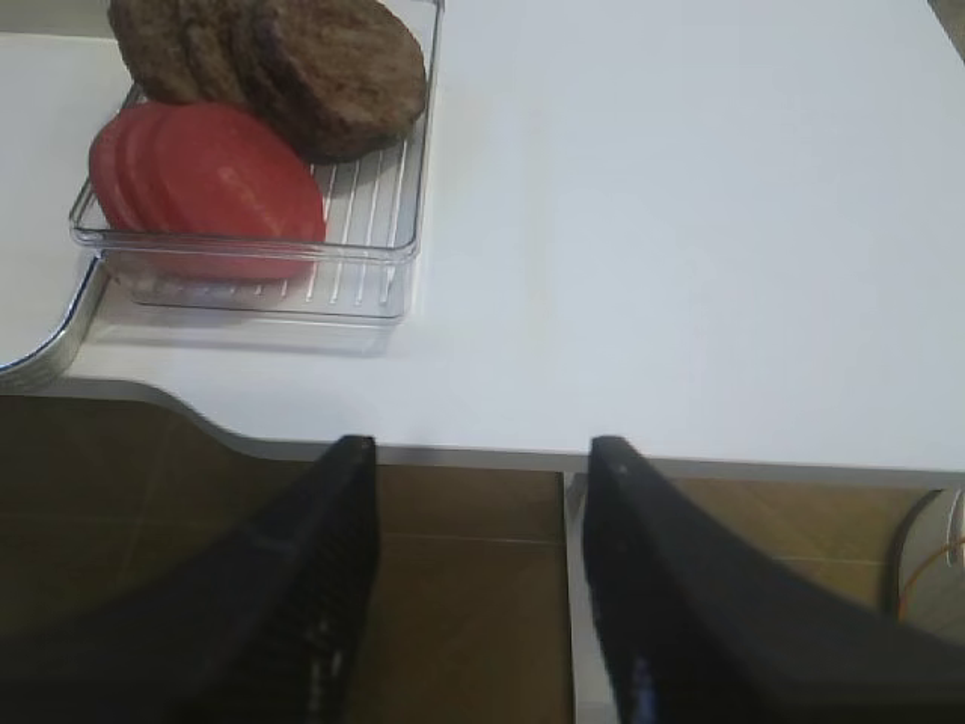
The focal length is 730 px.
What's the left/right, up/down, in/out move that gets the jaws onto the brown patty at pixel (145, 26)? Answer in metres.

0.150 m left, then 0.076 m up, then 0.256 m forward.

